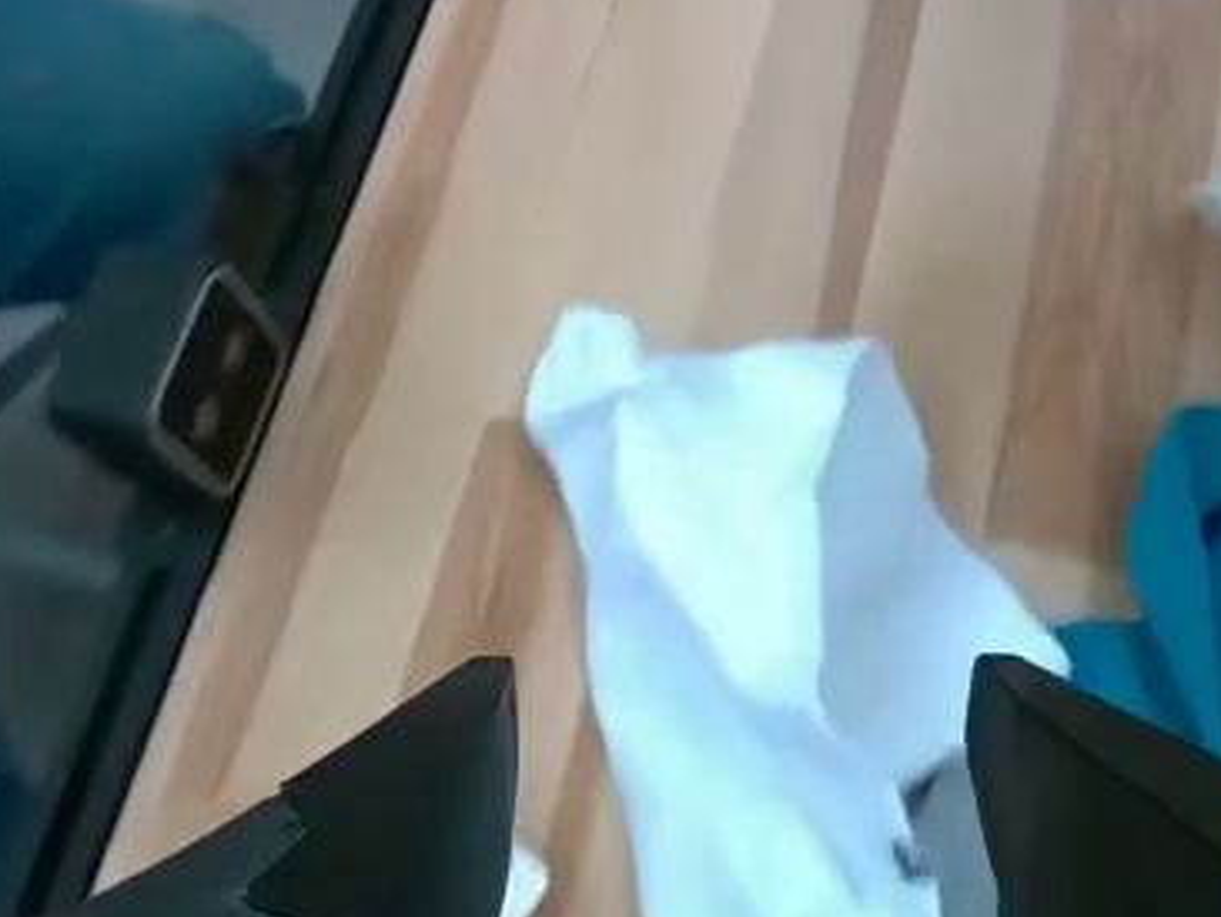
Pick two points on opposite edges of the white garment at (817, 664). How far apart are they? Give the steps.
Real span ≈ 10.0 cm
Endpoints: (599, 716), (1029, 615)
Span in pixels = √((1029 − 599)² + (716 − 615)²) = 442 px
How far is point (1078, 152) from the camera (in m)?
0.31
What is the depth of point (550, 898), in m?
0.25
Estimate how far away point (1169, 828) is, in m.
0.07
